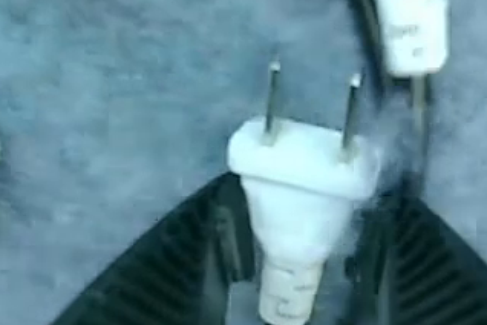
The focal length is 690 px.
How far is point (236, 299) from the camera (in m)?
0.136
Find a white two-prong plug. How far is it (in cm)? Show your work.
Location: (307, 173)
Endpoints: (228, 156), (349, 219)
Size in pixels = √((349 − 228)² + (219 − 156)²) = 136 px
Actual size ≈ 2.2 cm
Depth = focal length × actual size / size in pixels = 690 × 2.2 / 136 = 11.2 cm
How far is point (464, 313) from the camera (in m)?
0.094
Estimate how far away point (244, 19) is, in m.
0.112
